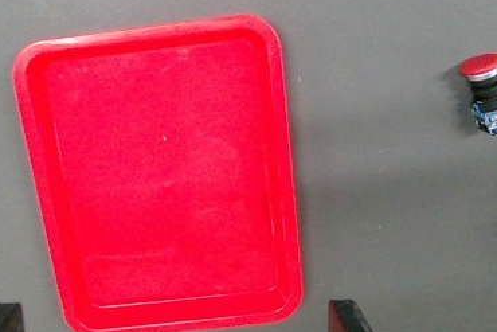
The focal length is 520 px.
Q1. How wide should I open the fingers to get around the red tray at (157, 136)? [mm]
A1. 264 mm.

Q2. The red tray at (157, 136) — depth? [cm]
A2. 54.8 cm.

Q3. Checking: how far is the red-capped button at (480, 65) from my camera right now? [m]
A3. 0.513 m.

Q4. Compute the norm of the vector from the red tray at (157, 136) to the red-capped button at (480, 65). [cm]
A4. 33.2 cm.

